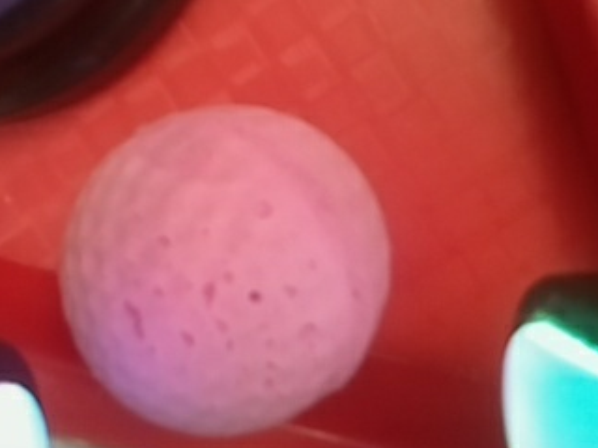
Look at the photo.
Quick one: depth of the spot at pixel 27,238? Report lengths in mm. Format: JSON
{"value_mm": 99}
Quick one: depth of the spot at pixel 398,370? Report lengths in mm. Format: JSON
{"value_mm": 98}
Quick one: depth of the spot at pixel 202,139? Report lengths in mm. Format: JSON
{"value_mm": 69}
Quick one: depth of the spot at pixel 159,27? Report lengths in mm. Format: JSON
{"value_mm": 90}
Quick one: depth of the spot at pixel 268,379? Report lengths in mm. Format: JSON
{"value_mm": 68}
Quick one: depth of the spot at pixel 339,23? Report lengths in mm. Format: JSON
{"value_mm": 92}
